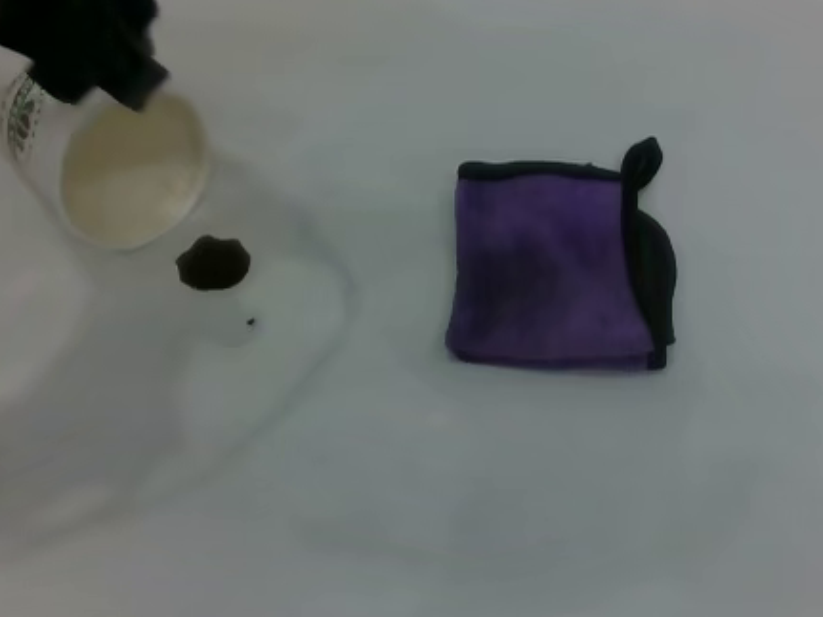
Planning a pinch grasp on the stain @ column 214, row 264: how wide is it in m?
0.04
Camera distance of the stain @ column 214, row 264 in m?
0.61
